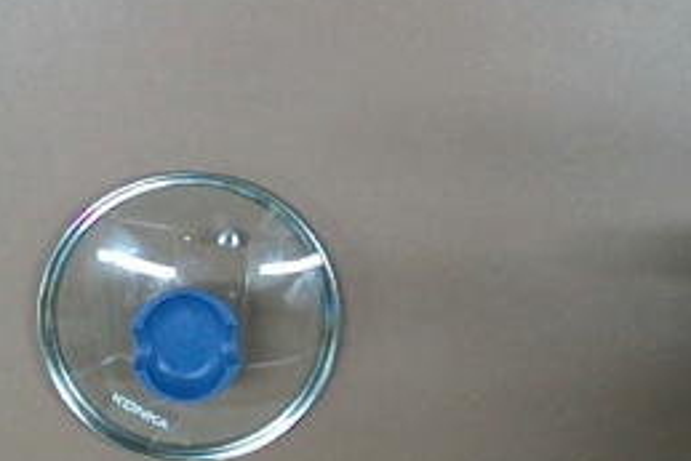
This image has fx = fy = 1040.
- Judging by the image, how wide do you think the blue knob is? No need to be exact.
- 5 cm
